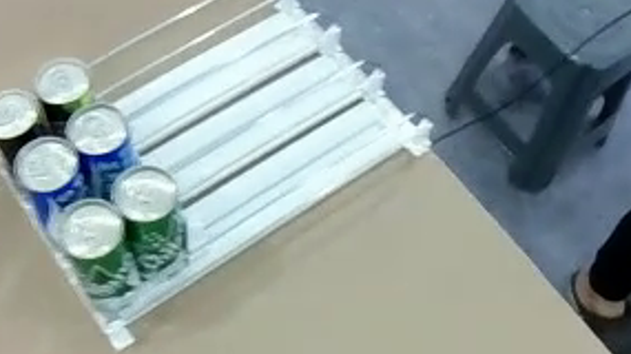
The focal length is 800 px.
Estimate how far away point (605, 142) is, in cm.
191.0
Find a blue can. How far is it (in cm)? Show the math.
Pixel: (47, 164)
Edge pixels: (25, 192), (79, 157)
Size in pixels = √((79 - 25)² + (192 - 157)²) = 64 px
True size ≈ 5.2 cm
Distance from the camera = focal length · true size / size in pixels = 800 · 5.2 / 64 = 65.0 cm
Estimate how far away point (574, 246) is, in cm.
179.4
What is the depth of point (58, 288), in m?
0.737
